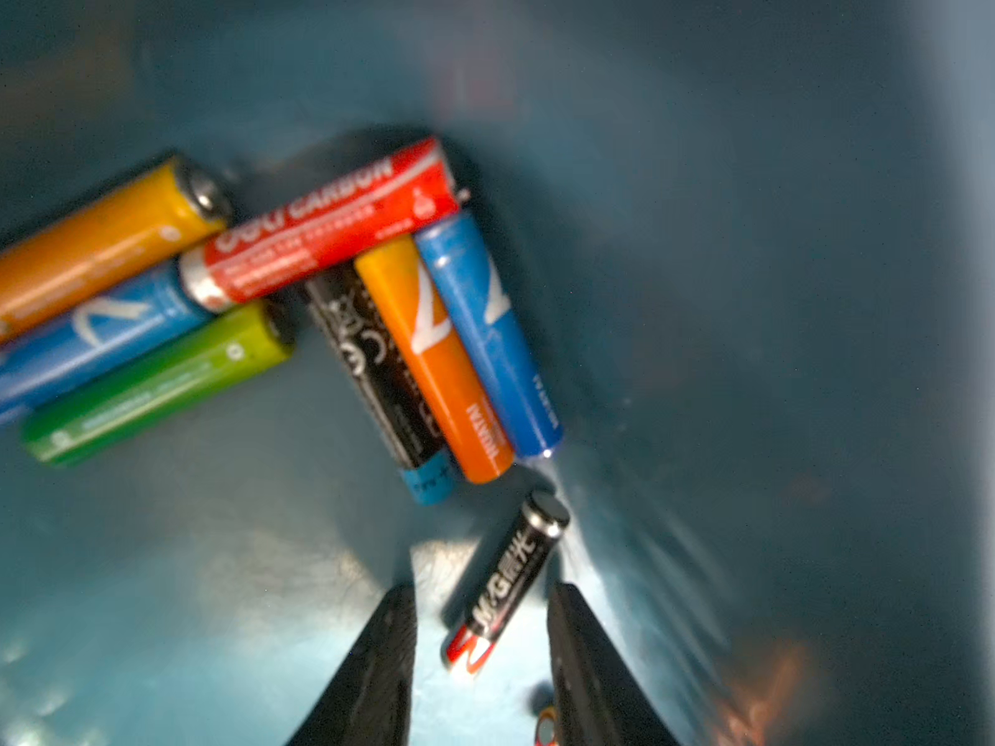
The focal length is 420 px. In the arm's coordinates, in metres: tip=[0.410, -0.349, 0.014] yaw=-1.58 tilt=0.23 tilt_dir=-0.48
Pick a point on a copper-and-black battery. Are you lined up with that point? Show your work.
Copper-and-black battery: at (540, 521)
Where the gripper would land: (488, 605)
Offset right in the picture ≈ 0.011 m
Offset up in the picture ≈ 0.021 m
Picture right, in the arm's axes = (cos(yaw), sin(yaw)) = (cos(-1.58), sin(-1.58)) = (-0.009, -1.000)
Picture up, in the arm's axes = (-sin(yaw), cos(yaw)) = (1.000, -0.009)
Move = offset right * picture right + offset up * picture up = 0.011 * (-0.009, -1.000) + 0.021 * (1.000, -0.009) = (0.021, -0.011) m
Target = tip + move = (0.410, -0.349) + (0.021, -0.011) = (0.431, -0.360) m
Distance to move = sqrt(0.021^2 + (-0.011)^2) = 0.024 m
Lined up (within 0.02 m)? 0.024 >= 0.02, so no
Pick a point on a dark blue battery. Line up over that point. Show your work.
Dark blue battery: at (458, 260)
Where the gripper would land: (488, 605)
Offset right in the picture ≈ -0.006 m
Offset up in the picture ≈ 0.072 m
Picture right, in the arm's axes = (cos(yaw), sin(yaw)) = (cos(-1.58), sin(-1.58)) = (-0.009, -1.000)
Picture up, in the arm's axes = (-sin(yaw), cos(yaw)) = (1.000, -0.009)
Move = offset right * picture right + offset up * picture up = -0.006 * (-0.009, -1.000) + 0.072 * (1.000, -0.009) = (0.072, 0.005) m
Target = tip + move = (0.410, -0.349) + (0.072, 0.005) = (0.482, -0.344) m
Distance to move = sqrt(0.072^2 + 0.005^2) = 0.072 m
Lined up to begin with (within 0.02 m)? 0.072 >= 0.02, so no
